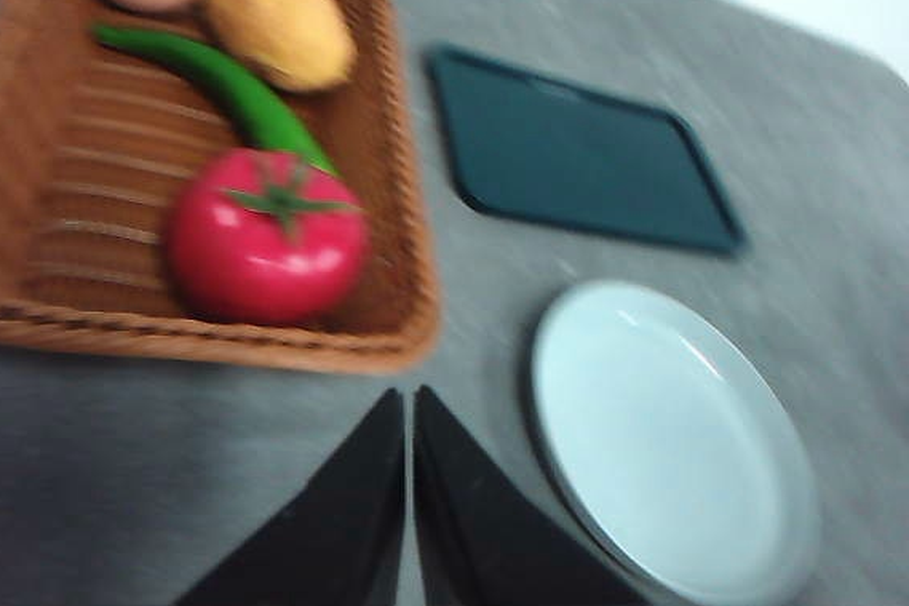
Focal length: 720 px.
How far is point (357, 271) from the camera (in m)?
0.305
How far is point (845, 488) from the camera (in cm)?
46.2
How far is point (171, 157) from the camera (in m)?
0.365
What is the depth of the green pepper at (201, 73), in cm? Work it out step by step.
Real size ≈ 12.6 cm
Endpoints: (133, 29), (327, 156)
Size in pixels = √((327 − 133)² + (156 − 29)²) = 232 px
Distance = focal length × real size / size in pixels = 720 × 12.6 / 232 = 39.1 cm
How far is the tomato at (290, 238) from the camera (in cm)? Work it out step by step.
Real size ≈ 8.0 cm
Endpoints: (169, 230), (366, 244)
Size in pixels = √((366 − 169)² + (244 − 230)²) = 197 px
Distance = focal length × real size / size in pixels = 720 × 8.0 / 197 = 29.2 cm
